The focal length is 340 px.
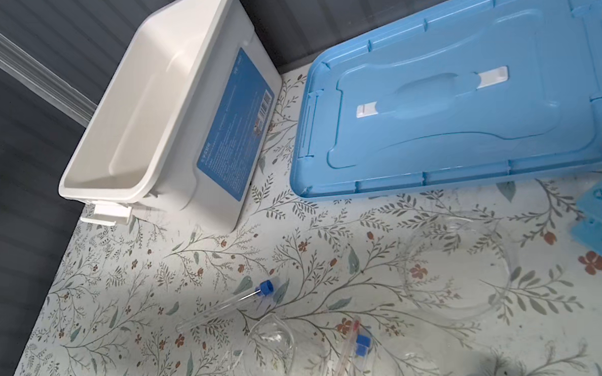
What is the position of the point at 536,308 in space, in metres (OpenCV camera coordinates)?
(0.187, 0.092, 0.290)

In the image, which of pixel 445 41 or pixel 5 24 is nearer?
pixel 445 41

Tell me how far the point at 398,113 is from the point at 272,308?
272mm

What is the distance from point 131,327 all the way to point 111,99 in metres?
0.345

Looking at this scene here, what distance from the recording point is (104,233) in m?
0.679

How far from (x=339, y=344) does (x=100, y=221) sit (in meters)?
0.315

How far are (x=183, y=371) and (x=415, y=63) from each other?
1.580ft

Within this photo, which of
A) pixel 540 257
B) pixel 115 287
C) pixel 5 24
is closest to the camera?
pixel 540 257

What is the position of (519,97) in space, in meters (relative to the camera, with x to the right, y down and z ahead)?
(0.216, -0.084, 0.374)

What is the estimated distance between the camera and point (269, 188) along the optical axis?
1.637ft

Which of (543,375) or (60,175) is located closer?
(543,375)

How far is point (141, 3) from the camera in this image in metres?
0.585

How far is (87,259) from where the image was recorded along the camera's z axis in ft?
2.184

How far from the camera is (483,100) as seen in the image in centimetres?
39.3

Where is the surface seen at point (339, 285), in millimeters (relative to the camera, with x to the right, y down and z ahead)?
(40, 102, 379)

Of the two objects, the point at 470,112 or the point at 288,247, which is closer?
the point at 470,112

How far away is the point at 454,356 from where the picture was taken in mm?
299

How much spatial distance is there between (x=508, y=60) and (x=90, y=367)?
70.8 cm

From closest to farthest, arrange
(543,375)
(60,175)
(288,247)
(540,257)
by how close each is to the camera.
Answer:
1. (543,375)
2. (540,257)
3. (288,247)
4. (60,175)

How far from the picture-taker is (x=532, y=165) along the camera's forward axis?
337 mm

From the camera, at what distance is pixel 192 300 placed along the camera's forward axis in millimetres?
473

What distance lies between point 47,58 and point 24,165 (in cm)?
23.2

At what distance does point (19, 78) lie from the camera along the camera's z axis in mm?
726
